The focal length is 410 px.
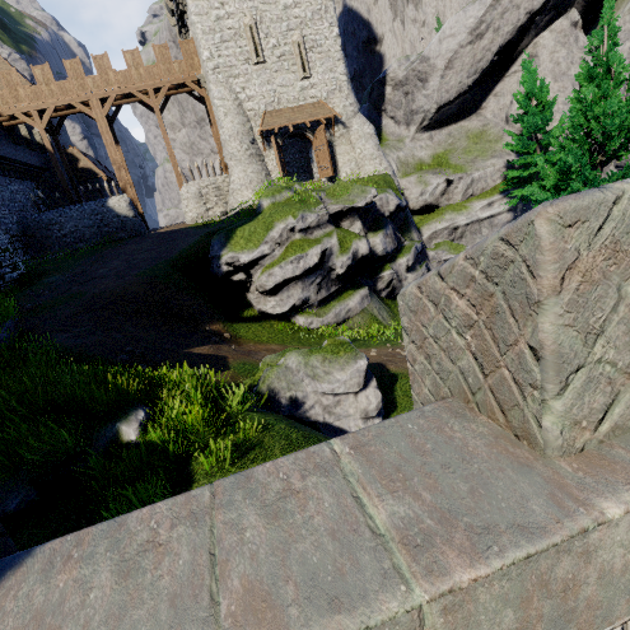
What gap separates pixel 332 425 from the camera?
35.4 ft

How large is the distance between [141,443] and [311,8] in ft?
106

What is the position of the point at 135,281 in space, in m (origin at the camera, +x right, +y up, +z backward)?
(-7.80, 1.39, -17.72)

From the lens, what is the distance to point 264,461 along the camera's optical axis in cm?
664

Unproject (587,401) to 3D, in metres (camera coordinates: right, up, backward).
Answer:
(1.03, -0.33, -1.54)

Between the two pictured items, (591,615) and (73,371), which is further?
(73,371)

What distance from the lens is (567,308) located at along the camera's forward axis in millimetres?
1408

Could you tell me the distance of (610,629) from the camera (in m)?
1.48

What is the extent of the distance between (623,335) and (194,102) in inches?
2674

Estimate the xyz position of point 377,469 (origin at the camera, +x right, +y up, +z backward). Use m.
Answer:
(0.27, -0.68, -1.76)

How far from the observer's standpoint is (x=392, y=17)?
51517 mm

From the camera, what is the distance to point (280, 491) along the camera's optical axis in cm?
176

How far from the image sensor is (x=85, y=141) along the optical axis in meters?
79.2

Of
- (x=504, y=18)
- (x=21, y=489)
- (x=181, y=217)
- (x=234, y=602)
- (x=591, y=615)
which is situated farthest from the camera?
(x=181, y=217)

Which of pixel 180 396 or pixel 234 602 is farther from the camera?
pixel 180 396

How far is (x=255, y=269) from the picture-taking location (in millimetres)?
18245

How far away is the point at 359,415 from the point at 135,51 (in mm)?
31563

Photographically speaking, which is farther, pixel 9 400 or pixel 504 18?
pixel 504 18

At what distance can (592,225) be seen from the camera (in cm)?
135

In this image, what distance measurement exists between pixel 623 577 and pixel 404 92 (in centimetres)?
4198

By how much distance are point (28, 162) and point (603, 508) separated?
41927 millimetres

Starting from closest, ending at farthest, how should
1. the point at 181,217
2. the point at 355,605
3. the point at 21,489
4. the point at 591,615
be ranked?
the point at 355,605, the point at 591,615, the point at 21,489, the point at 181,217

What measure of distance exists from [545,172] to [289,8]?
2471cm
